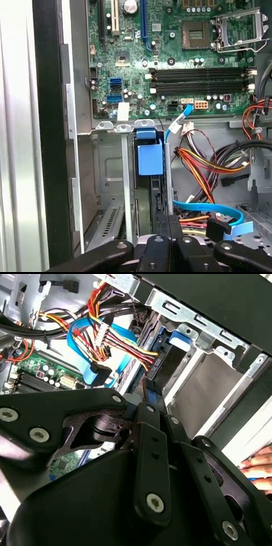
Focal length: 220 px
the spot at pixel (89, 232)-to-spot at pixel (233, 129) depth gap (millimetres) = 72
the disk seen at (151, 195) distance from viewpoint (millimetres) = 200
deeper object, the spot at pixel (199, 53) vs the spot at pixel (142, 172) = spot at pixel (199, 53)
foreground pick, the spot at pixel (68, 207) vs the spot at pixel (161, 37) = spot at pixel (68, 207)
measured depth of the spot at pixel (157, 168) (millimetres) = 194
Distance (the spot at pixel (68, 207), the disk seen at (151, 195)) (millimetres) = 70
